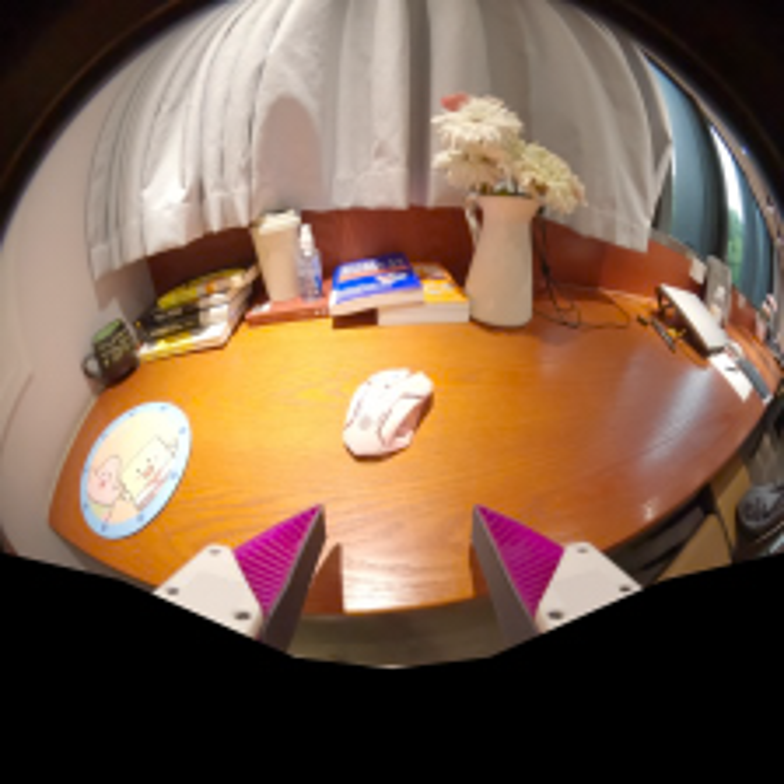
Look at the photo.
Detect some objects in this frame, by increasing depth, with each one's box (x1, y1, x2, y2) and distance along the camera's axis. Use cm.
white computer mouse: [343, 368, 434, 455], 28.1 cm
white paper cup: [248, 210, 301, 301], 43.3 cm
yellow book: [136, 294, 248, 364], 43.8 cm
white flower vase: [466, 196, 539, 329], 44.0 cm
yellow book: [158, 266, 259, 308], 45.3 cm
clear spray bottle: [298, 224, 322, 301], 46.4 cm
yellow book: [378, 262, 469, 326], 47.5 cm
blue book: [329, 252, 424, 315], 48.8 cm
red book: [245, 280, 329, 326], 49.3 cm

